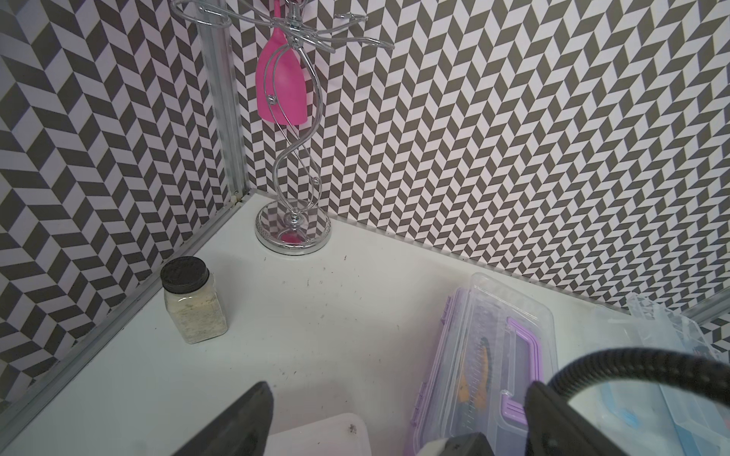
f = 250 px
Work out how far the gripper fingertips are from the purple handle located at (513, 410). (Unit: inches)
17.0 inches.
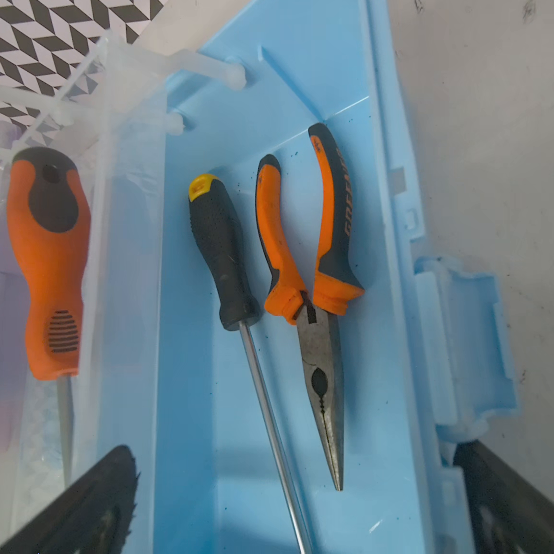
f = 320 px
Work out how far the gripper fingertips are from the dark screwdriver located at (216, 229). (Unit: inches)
5.1 inches.
